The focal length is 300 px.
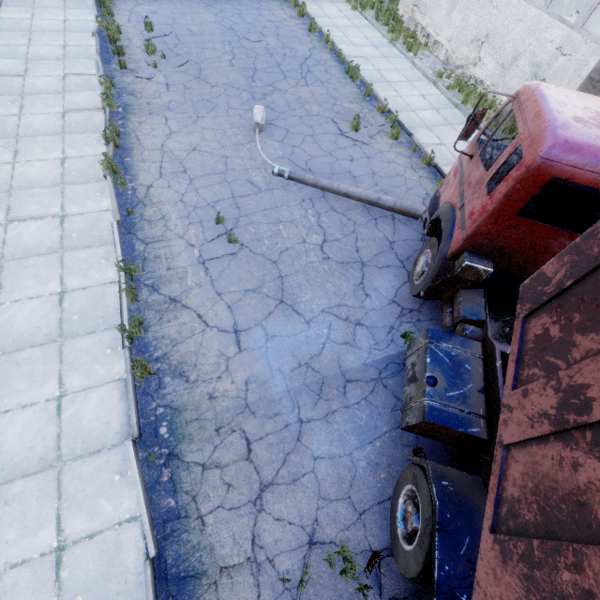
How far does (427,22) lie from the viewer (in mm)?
13805

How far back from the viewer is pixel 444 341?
14.5 feet

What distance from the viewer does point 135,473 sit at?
424cm

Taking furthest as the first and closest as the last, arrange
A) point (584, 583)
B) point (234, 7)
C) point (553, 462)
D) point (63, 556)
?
point (234, 7)
point (63, 556)
point (553, 462)
point (584, 583)

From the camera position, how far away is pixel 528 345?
8.46 ft

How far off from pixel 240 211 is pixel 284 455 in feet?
17.6

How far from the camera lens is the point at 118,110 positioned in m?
8.61

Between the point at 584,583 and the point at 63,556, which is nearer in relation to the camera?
the point at 584,583

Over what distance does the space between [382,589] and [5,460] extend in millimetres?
5528

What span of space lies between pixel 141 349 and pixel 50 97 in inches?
333

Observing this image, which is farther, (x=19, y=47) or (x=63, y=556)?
(x=19, y=47)

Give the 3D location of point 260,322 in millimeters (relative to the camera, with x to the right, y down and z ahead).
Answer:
(-774, 446, 5828)

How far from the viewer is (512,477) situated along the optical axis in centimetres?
234

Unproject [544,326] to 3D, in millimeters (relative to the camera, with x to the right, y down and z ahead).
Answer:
(2011, 220, 2471)

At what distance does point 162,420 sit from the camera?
4750 mm

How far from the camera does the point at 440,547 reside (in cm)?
316

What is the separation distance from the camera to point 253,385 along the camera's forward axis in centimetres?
521

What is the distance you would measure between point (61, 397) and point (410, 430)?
17.8 feet

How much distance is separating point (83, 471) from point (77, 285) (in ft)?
10.8

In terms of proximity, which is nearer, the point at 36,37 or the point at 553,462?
the point at 553,462

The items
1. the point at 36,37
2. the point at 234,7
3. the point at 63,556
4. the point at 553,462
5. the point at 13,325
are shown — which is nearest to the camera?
the point at 553,462

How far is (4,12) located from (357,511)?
1842 cm

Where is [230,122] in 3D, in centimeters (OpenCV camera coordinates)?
(-210, -534, 902)
